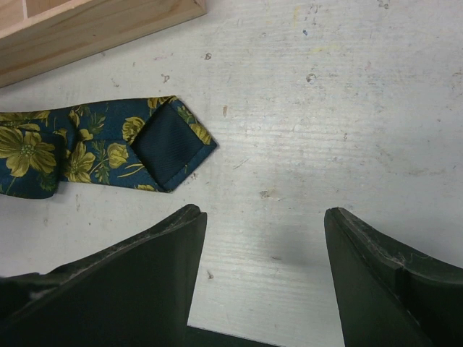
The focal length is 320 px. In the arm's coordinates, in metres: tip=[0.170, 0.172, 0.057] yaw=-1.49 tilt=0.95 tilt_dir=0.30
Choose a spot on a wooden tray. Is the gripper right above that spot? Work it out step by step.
Wooden tray: pixel (27, 35)
Going straight down, the gripper lands at: (290, 204)
Error right in the image: about -0.181 m
Error up in the image: about 0.118 m
Image right, in the arm's axes = (cos(yaw), sin(yaw)) = (cos(-1.49), sin(-1.49)) = (0.081, -0.997)
Image up, in the arm's axes = (-sin(yaw), cos(yaw)) = (0.997, 0.081)
Move = error right * image right + error up * image up = -0.181 * (0.081, -0.997) + 0.118 * (0.997, 0.081) = (0.103, 0.190) m
Target = tip + move = (0.170, 0.172) + (0.103, 0.190) = (0.273, 0.362) m
Distance to move = sqrt(0.103^2 + 0.190^2) = 0.216 m
Lined up (within 0.02 m)? 0.216 >= 0.02, so no
